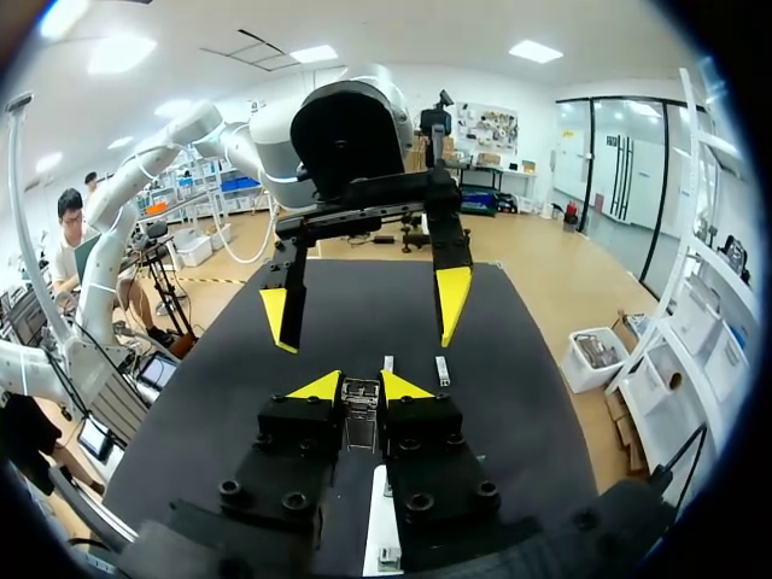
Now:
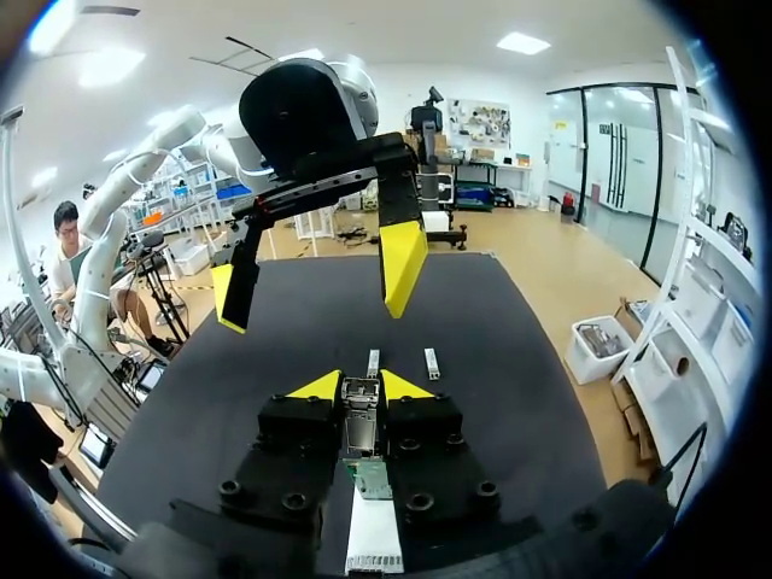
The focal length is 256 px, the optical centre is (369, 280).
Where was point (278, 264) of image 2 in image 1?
hidden
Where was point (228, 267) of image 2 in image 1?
[282, 291]
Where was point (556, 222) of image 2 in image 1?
[559, 230]
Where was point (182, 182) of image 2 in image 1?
[187, 173]
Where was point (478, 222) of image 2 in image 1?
[481, 227]
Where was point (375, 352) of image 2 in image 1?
[389, 359]
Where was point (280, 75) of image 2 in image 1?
[334, 102]
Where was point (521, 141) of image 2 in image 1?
[528, 148]
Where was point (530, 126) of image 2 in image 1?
[537, 133]
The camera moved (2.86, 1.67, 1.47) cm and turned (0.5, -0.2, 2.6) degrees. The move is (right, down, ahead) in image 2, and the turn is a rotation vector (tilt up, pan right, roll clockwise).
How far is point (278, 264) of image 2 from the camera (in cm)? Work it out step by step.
Match in image 1: hidden, so can't triangulate
Estimated depth ≈ 67.2 cm
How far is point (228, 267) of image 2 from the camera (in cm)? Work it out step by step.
Match in image 1: (282, 291)
Lens distortion: too large to triangulate
Estimated depth ≈ 13.4 cm
